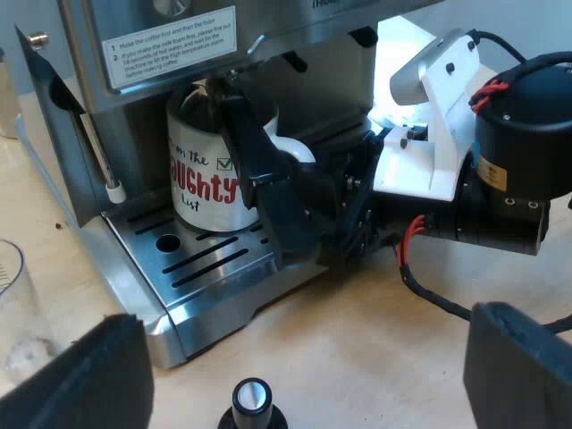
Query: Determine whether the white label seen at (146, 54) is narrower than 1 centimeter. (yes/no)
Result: no
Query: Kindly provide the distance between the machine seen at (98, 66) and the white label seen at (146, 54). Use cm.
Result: 2.3
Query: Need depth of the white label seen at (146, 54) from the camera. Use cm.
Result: 25.2
